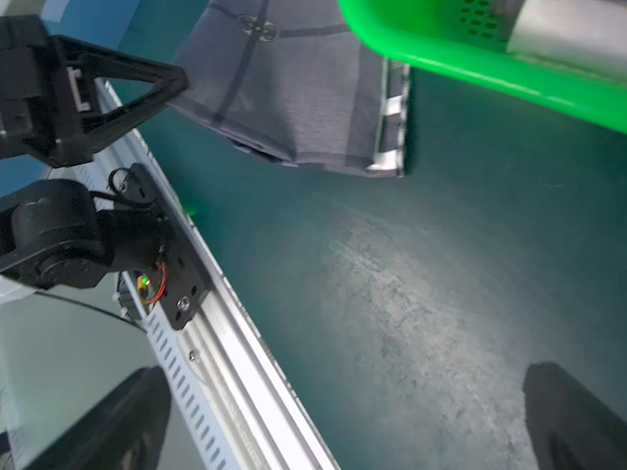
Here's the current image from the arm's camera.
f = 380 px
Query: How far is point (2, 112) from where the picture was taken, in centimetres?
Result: 20.7 centimetres
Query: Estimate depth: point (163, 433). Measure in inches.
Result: 4.3 inches
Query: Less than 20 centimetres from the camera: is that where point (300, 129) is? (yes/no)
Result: no
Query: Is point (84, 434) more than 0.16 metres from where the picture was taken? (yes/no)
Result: no
